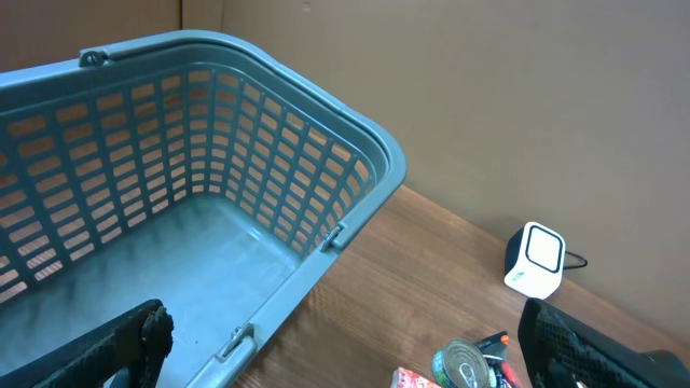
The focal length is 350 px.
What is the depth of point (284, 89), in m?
0.410
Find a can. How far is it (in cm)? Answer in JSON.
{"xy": [458, 365], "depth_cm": 49.5}
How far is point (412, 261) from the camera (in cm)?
64.6
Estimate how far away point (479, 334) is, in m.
0.582
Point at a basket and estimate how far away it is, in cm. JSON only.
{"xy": [197, 177], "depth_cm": 52.1}
